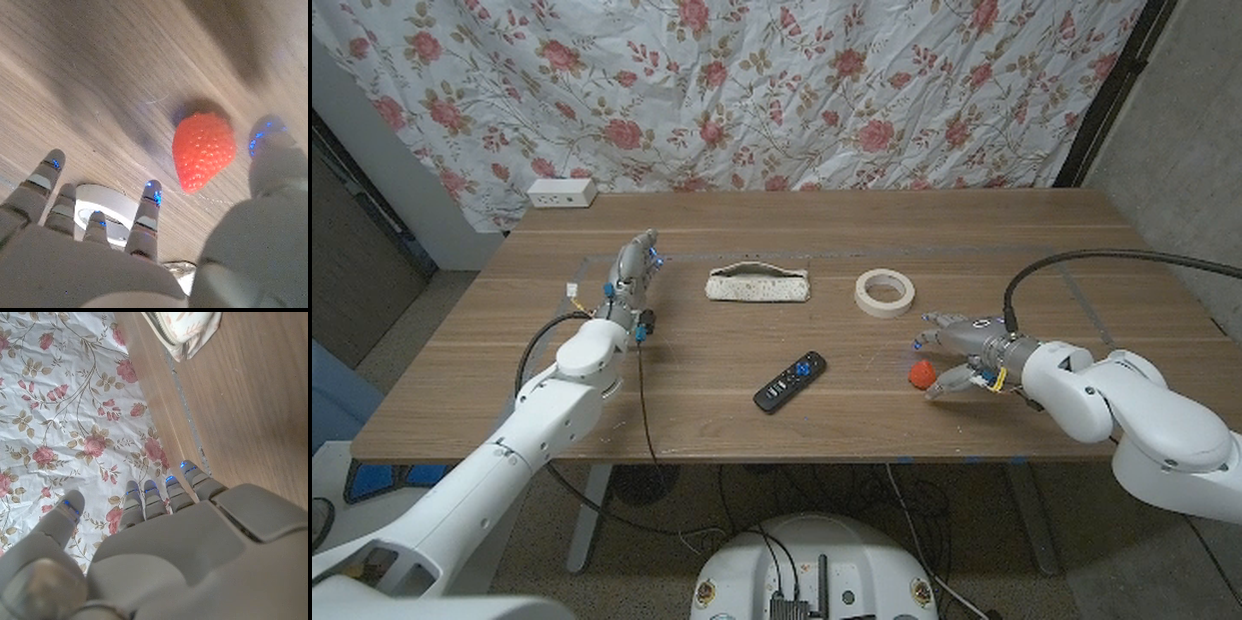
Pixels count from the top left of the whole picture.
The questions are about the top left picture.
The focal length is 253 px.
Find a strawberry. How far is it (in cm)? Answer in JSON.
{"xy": [200, 150], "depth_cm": 14.9}
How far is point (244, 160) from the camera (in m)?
0.19
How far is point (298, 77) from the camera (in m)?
0.13
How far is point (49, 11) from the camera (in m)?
0.15
